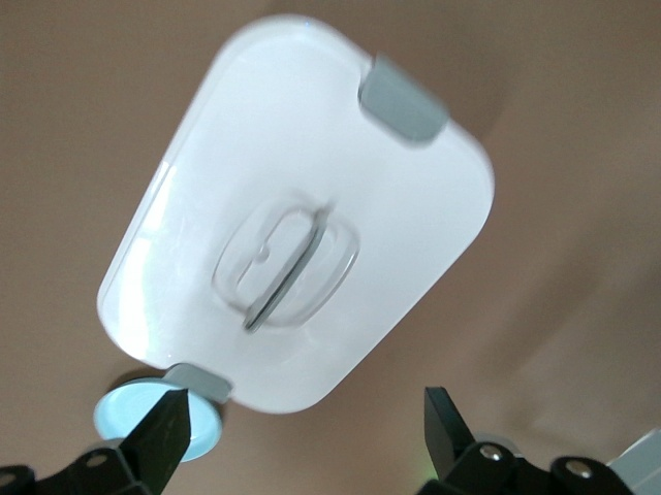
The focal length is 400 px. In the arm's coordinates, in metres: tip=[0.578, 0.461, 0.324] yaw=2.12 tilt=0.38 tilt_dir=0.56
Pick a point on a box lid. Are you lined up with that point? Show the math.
Box lid: pixel (300, 207)
Going straight down, the gripper lands at: (314, 220)
Offset right in the image: about -0.011 m
Offset up in the image: about 0.010 m
Image right, in the arm's axes = (cos(yaw), sin(yaw)) = (cos(2.12), sin(2.12)) = (-0.522, 0.853)
Image up, in the arm's axes = (-sin(yaw), cos(yaw)) = (-0.853, -0.522)
Move = offset right * image right + offset up * image up = -0.011 * (-0.522, 0.853) + 0.010 * (-0.853, -0.522) = (-0.003, -0.015) m
Target = tip + move = (0.578, 0.461) + (-0.003, -0.015) = (0.575, 0.446) m
Distance to move = sqrt((-0.003)^2 + (-0.015)^2) = 0.015 m
Lined up (within 0.02 m)? 0.015 < 0.02, so yes
